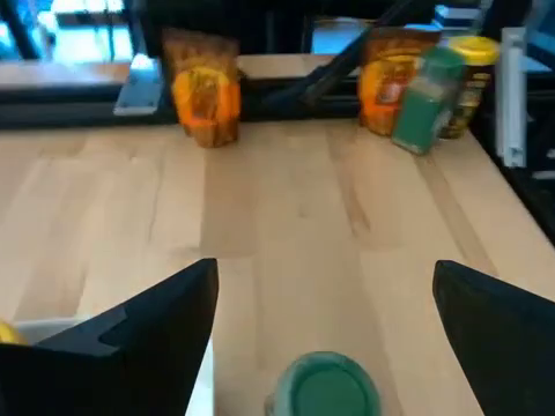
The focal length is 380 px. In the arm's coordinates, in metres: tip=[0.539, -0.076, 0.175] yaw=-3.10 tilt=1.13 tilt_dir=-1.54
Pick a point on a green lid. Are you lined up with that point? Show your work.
Green lid: at (325, 386)
Spot straight below the gripper: (302, 372)
Offset right in the picture ≈ 0.009 m
Offset up in the picture ≈ -0.005 m
Picture right, in the arm's axes = (cos(yaw), sin(yaw)) = (cos(-3.10), sin(-3.10)) = (-0.999, -0.042)
Picture up, in the arm's axes = (-sin(yaw), cos(yaw)) = (0.042, -0.999)
Move = offset right × picture right + offset up × picture up = 0.009 × (-0.999, -0.042) + (-0.005) × (0.042, -0.999) = (-0.009, 0.005) m
New position = tip + move = (0.539, -0.076) + (-0.009, 0.005) = (0.530, -0.071) m
Distance to move = √((-0.009)² + 0.005²) = 0.010 m
Lined up (within 0.02 m)? 0.010 < 0.02, so yes
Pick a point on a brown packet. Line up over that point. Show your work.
Brown packet: at (201, 53)
Spot straight below the gripper: (302, 372)
Offset right in the picture ≈ -0.088 m
Offset up in the picture ≈ 0.304 m
Picture right, in the arm's axes = (cos(yaw), sin(yaw)) = (cos(-3.10), sin(-3.10)) = (-0.999, -0.042)
Picture up, in the arm's axes = (-sin(yaw), cos(yaw)) = (0.042, -0.999)
Move = offset right × picture right + offset up × picture up = -0.088 × (-0.999, -0.042) + 0.304 × (0.042, -0.999) = (0.101, -0.300) m
New position = tip + move = (0.539, -0.076) + (0.101, -0.300) = (0.640, -0.376) m
Distance to move = √(0.101² + (-0.300)²) = 0.317 m
Already lined up (within 0.02 m)? 0.317 ≥ 0.02, so no
